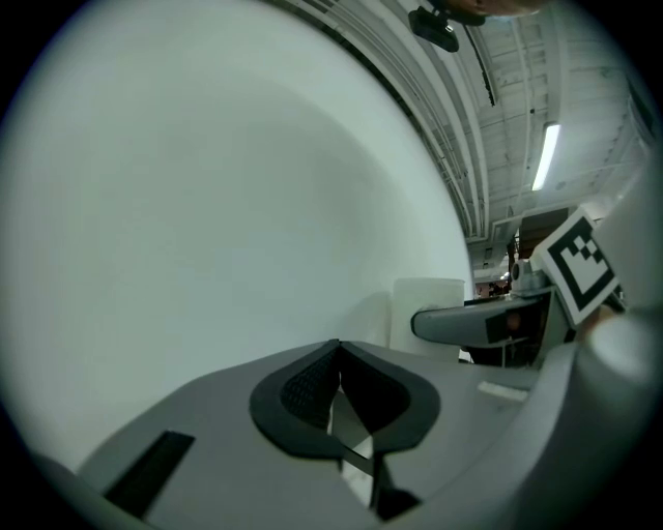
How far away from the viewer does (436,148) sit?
1.036m

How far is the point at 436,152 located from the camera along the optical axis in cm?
125.4
